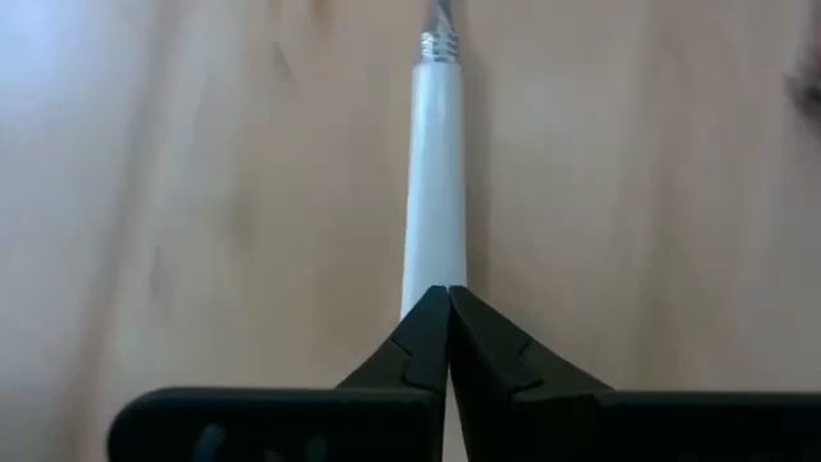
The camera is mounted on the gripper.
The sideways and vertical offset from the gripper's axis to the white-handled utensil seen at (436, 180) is 0.4 cm to the left and 3.1 cm up.
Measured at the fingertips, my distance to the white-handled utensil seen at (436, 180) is 3.4 cm.
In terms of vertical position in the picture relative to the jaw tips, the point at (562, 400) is further down.
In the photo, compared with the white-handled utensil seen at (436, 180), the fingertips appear lower.
